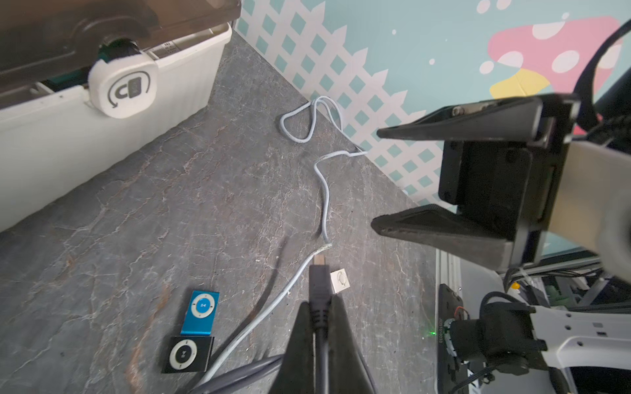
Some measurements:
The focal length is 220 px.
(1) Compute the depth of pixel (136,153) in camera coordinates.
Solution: 0.281 metres.
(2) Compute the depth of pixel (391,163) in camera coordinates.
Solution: 0.611 metres.
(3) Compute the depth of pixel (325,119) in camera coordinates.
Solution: 0.544 metres.
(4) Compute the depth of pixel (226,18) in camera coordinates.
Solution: 0.251 metres.
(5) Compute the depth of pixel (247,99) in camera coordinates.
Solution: 0.429 metres.
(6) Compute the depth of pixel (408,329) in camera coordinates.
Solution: 0.398 metres.
